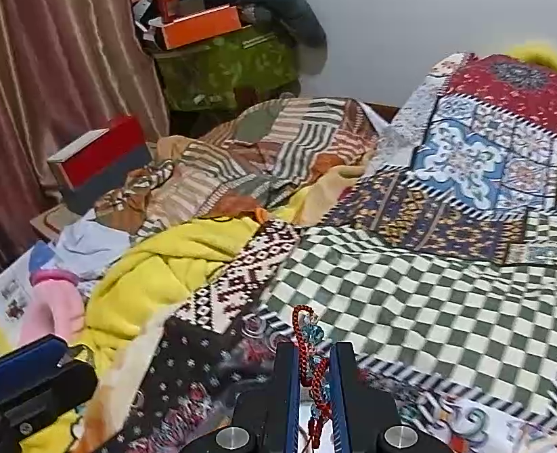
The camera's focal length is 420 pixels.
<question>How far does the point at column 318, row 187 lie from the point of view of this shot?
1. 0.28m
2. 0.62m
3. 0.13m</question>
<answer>2.</answer>
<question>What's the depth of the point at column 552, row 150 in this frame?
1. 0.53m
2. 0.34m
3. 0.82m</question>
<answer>1.</answer>
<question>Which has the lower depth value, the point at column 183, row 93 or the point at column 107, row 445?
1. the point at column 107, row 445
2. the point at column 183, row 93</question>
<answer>1.</answer>
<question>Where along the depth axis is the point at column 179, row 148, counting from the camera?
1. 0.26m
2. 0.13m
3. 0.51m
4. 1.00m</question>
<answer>4.</answer>
